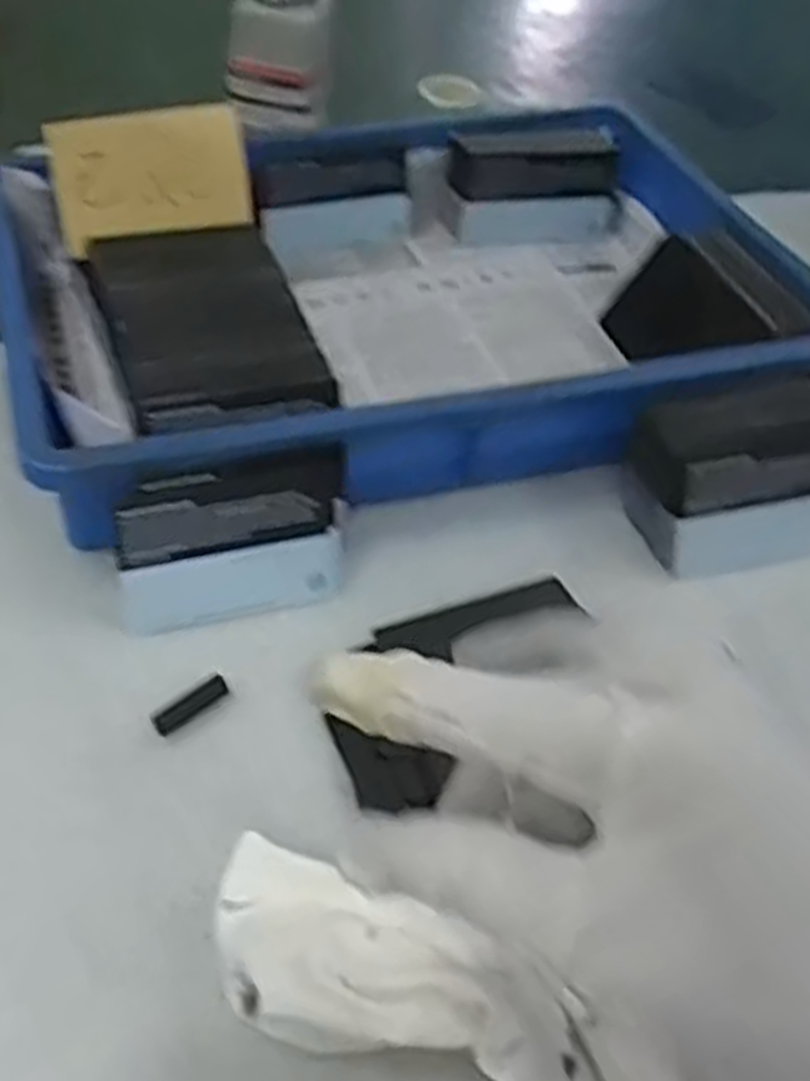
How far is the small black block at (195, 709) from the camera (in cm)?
38.4
